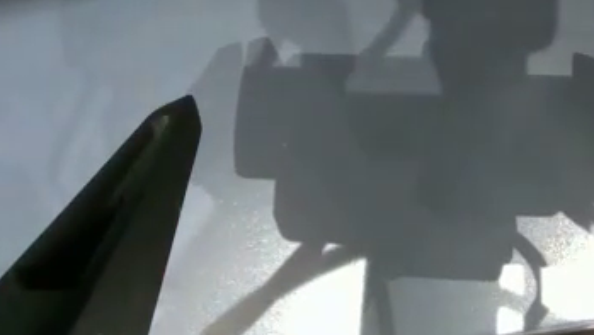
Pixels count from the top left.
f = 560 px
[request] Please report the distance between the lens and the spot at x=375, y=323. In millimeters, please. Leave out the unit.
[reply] 172
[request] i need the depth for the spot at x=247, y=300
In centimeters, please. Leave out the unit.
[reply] 17.9
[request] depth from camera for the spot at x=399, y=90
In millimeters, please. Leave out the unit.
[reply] 165
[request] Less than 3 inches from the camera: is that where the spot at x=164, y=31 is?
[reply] no
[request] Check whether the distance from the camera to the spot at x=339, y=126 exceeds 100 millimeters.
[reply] yes
